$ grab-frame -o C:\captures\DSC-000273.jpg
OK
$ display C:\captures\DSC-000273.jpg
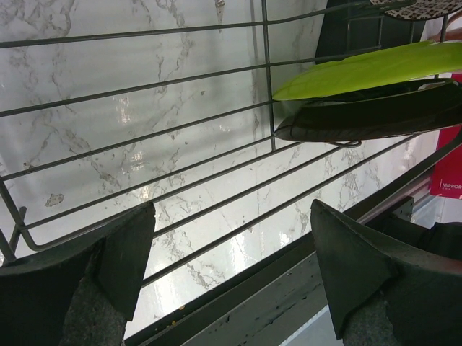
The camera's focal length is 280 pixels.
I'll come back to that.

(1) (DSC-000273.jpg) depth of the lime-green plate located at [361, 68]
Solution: 17.1cm
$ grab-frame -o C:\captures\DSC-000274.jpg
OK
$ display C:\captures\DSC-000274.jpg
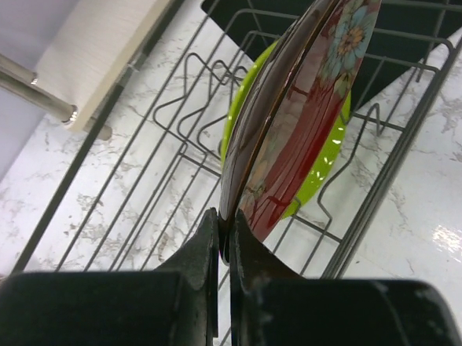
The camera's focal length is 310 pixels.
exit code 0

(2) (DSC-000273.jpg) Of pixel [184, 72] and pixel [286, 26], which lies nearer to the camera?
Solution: Pixel [184, 72]
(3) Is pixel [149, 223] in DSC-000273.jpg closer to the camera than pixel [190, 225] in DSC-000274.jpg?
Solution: Yes
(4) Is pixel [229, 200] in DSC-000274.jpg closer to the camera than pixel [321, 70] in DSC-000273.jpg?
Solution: Yes
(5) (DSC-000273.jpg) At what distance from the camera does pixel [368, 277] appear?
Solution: 8.5cm
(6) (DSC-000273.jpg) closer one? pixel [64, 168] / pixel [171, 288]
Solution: Pixel [64, 168]
